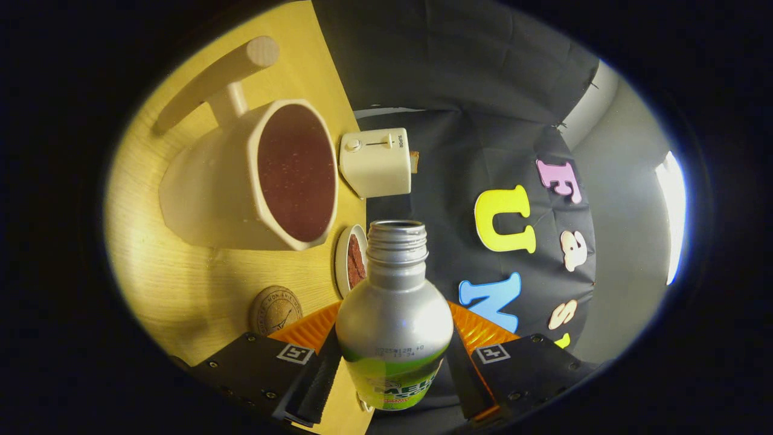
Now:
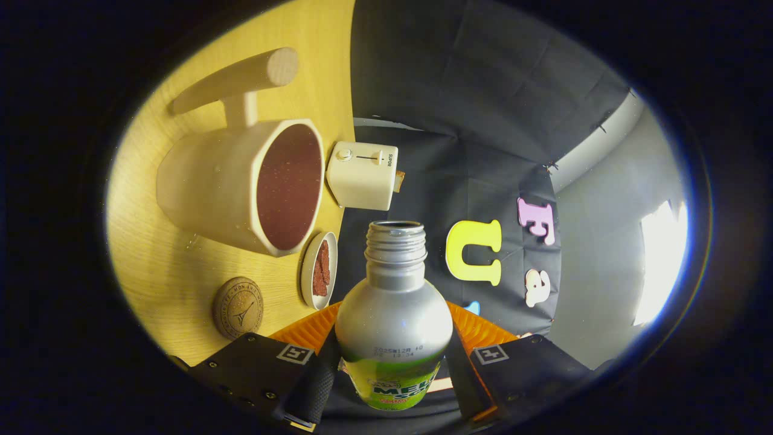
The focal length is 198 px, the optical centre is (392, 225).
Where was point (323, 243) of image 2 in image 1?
[352, 237]
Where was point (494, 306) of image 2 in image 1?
[534, 274]
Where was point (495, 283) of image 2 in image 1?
[531, 250]
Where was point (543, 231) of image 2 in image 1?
[568, 189]
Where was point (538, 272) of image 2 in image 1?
[572, 233]
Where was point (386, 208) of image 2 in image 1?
[408, 190]
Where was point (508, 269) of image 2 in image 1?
[542, 234]
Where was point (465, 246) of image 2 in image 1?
[494, 216]
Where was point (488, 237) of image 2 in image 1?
[515, 204]
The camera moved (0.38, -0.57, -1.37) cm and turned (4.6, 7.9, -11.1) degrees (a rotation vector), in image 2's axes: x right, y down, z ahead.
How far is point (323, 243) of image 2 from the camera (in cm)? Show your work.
In image 1: (352, 237)
Lens distortion: small
Corrected for the turn = (352, 237) rotated by (-4.6, -7.9, 11.1) degrees = (319, 243)
Disparity in x = 319 − 323 = -4 px, too small to triangulate
Estimated depth ≈ 37.9 cm
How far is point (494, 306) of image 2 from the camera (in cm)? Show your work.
In image 1: (534, 274)
Lens distortion: too large to triangulate
Estimated depth ≈ 73.6 cm
